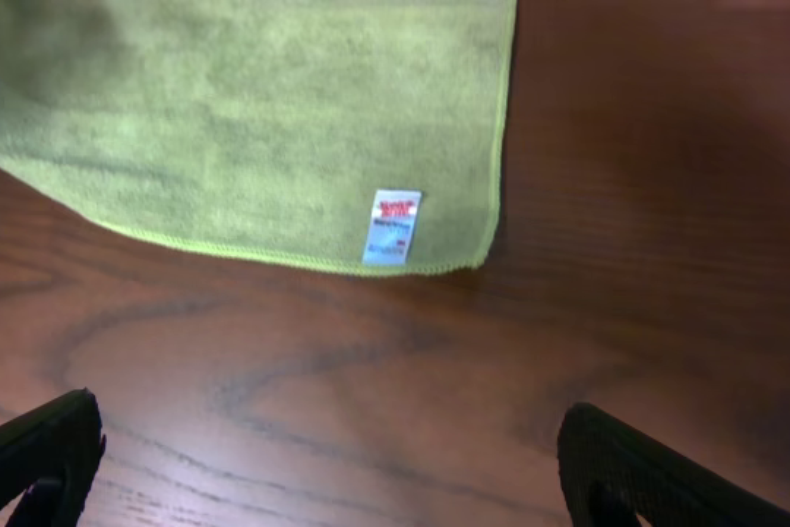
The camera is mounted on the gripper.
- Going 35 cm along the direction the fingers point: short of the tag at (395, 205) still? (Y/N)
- N
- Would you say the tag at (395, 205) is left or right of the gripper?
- Right.
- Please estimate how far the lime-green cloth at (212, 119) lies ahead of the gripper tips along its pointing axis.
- That'd be 7.3 in.
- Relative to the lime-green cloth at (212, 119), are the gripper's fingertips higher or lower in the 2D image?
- In the 2D image, the gripper's fingertips appear lower than the lime-green cloth at (212, 119).
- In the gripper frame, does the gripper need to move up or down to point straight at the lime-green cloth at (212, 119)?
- The gripper should go up.
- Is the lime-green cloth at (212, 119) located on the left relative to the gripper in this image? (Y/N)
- Y
